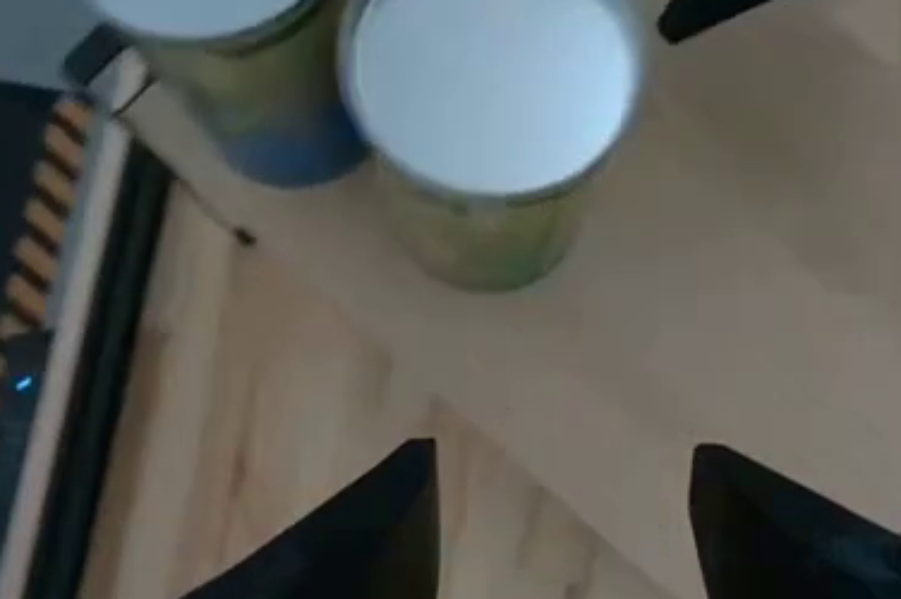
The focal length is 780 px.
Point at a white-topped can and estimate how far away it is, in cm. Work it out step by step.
Position in the image: (492, 39)
Edge pixels: (374, 145), (642, 41)
Size in pixels = √((642 - 374)² + (145 - 41)²) = 287 px
Physical size ≈ 6.6 cm
Depth = focal length × physical size / size in pixels = 780 × 6.6 / 287 = 17.9 cm
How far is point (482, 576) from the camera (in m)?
0.390
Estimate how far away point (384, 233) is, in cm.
26.7
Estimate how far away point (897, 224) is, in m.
0.274
